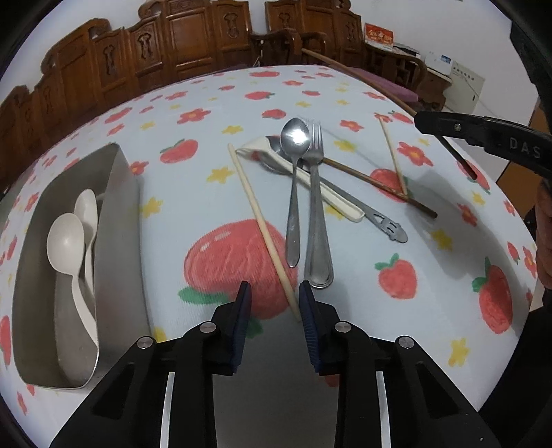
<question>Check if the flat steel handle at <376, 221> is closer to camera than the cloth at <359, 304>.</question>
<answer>Nope</answer>
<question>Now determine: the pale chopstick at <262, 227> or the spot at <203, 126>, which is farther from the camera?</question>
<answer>The spot at <203, 126> is more distant.</answer>
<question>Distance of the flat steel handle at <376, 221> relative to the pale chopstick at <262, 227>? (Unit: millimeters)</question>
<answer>93 millimeters</answer>
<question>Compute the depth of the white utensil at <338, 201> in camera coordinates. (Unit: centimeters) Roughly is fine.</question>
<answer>17 centimeters.</answer>
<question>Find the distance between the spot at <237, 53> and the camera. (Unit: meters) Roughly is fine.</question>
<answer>About 0.85 meters from the camera.</answer>
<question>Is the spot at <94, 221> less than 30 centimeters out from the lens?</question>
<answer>Yep</answer>
